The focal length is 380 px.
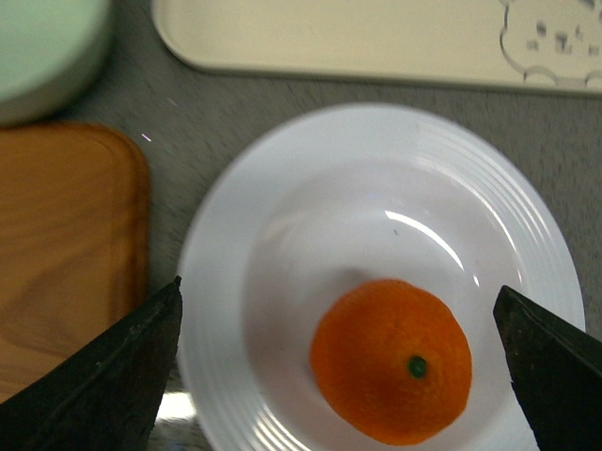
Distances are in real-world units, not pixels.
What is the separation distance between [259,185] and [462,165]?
0.12 meters

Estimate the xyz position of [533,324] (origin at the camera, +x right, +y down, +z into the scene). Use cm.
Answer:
(5.3, 2.1, 8.5)

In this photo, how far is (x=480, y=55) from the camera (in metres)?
0.29

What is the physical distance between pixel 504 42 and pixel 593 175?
4.92 inches

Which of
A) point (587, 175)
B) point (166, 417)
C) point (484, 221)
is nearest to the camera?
point (166, 417)

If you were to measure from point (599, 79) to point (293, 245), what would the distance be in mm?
285

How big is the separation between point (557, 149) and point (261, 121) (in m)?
0.22

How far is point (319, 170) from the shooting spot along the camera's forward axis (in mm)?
214

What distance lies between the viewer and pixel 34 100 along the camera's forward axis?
176 mm

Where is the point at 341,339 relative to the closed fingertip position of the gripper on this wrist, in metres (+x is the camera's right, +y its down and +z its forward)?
(0.007, 0.028, 0.057)

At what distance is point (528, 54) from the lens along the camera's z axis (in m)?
0.30

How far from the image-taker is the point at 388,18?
0.941 feet

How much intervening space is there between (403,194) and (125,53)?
7.79 inches

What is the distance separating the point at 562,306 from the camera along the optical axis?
210 millimetres

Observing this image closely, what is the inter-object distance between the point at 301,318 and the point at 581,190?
0.753ft

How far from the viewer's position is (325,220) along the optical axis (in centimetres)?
22.4

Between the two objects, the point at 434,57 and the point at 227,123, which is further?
the point at 434,57

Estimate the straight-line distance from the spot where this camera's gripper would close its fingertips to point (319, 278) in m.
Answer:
0.12

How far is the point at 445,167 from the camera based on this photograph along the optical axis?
0.23 metres

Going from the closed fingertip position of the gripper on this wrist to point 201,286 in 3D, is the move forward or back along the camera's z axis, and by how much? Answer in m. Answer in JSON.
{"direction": "forward", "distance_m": 0.080}

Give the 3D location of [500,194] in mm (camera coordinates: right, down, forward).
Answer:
(119, -22, 222)

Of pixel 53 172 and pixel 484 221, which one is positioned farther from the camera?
pixel 484 221

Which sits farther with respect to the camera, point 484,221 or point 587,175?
point 587,175

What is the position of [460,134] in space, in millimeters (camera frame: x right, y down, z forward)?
(98, -59, 229)

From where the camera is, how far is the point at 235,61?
0.794ft

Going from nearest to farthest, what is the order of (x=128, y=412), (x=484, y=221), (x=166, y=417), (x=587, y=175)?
(x=128, y=412) → (x=166, y=417) → (x=484, y=221) → (x=587, y=175)

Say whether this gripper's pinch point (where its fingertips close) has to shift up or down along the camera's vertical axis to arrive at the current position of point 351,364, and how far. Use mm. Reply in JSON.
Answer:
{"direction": "down", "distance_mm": 36}
